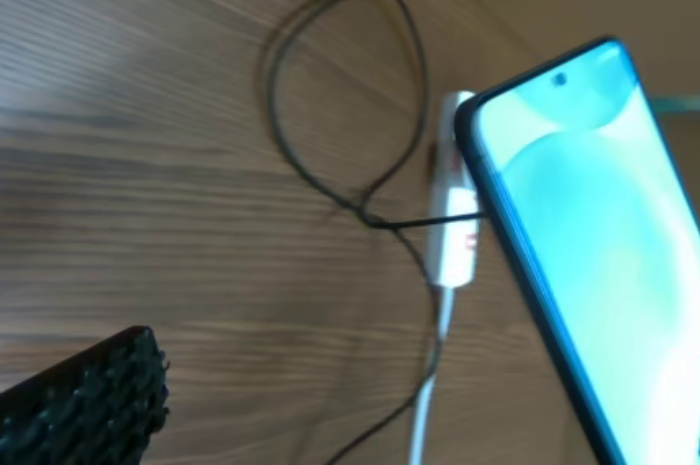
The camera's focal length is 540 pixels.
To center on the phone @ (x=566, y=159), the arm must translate right.
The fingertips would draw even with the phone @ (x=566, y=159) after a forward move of 6 centimeters.
